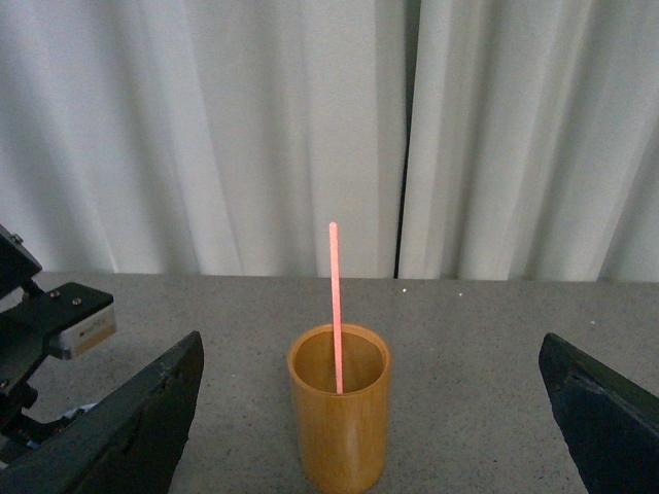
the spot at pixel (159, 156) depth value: 23.7 inches.
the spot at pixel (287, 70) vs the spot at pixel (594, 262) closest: The spot at pixel (287, 70).
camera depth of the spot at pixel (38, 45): 19.9 inches.
